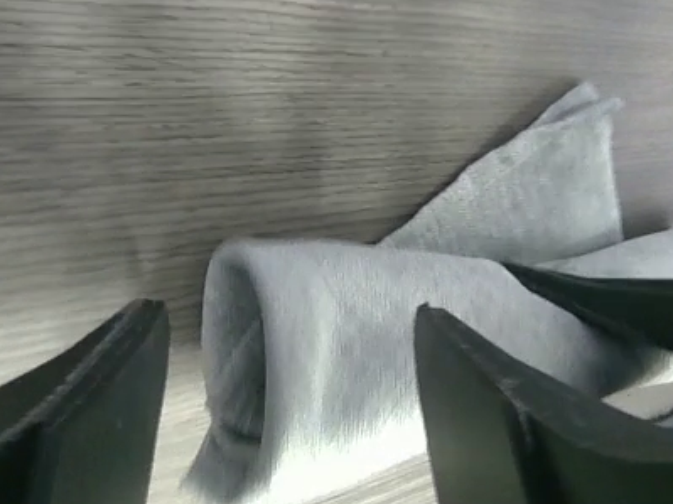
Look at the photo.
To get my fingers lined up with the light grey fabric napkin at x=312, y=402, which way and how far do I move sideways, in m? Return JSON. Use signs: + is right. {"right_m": 0.005}
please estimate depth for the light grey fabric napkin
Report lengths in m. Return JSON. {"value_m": 0.151}
